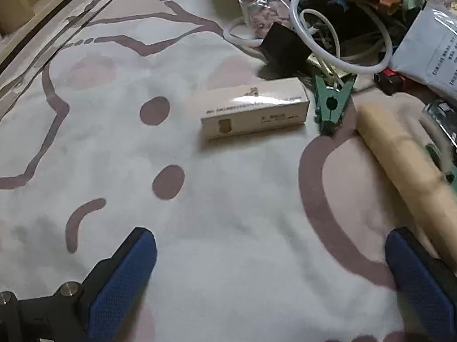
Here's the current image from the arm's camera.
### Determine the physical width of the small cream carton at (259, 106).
Approximately 0.9in.

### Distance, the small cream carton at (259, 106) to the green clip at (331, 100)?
Roughly 1.9in in a straight line.

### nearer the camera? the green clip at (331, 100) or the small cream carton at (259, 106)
Looks like the small cream carton.

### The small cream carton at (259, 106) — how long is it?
Around 2.1in, longest side.

